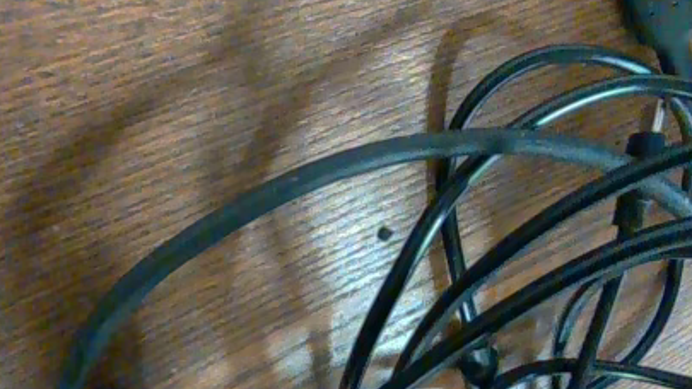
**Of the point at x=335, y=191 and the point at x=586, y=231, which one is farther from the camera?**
point at x=586, y=231

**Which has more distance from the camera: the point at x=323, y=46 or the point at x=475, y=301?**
point at x=475, y=301

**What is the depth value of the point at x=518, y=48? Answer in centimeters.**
12.0

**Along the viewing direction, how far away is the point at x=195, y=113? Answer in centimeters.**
9.2

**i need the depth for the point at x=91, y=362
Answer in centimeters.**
9.0

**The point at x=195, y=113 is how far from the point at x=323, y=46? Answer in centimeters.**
2.6

